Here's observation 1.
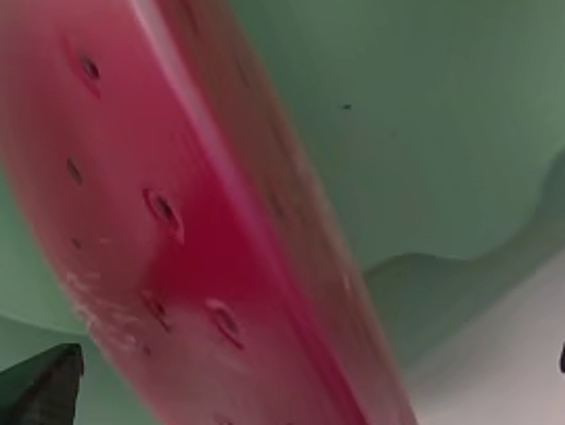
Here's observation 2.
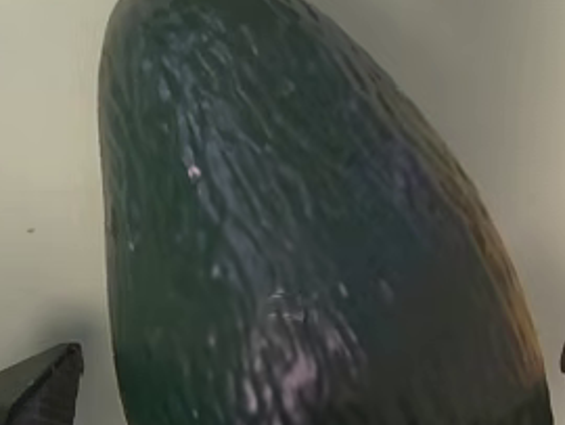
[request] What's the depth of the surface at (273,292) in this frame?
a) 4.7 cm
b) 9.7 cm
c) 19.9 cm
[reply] b) 9.7 cm
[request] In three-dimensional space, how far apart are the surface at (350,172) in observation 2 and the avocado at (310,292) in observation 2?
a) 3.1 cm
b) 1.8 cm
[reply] b) 1.8 cm
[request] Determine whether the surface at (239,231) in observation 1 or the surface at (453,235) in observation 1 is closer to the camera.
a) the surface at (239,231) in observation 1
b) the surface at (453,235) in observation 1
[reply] a) the surface at (239,231) in observation 1
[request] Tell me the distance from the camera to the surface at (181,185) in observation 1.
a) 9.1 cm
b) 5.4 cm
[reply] a) 9.1 cm
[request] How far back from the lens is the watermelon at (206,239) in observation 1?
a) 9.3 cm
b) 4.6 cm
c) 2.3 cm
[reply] a) 9.3 cm
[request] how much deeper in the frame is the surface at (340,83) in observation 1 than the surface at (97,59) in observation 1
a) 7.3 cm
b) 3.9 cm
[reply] a) 7.3 cm
